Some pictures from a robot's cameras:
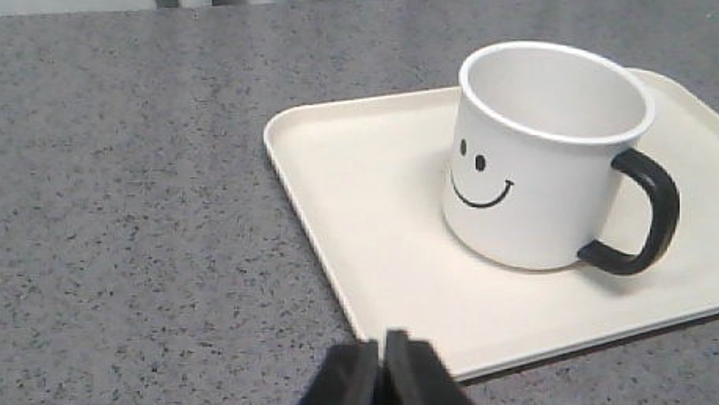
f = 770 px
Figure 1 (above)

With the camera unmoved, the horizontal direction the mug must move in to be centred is left.
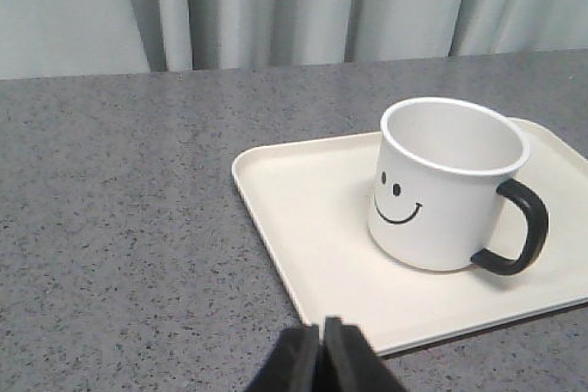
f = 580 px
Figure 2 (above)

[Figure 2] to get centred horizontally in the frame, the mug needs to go left.
